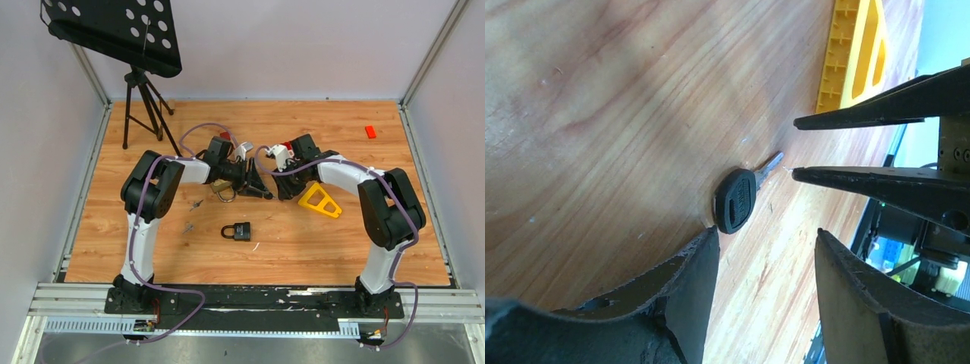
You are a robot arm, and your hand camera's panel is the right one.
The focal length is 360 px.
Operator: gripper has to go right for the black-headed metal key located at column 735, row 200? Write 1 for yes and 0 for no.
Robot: 0
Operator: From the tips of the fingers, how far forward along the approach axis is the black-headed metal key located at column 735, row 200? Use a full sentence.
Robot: Counting only the direction the gripper points, the black-headed metal key located at column 735, row 200 is ahead of the jaw tips by 14 millimeters.
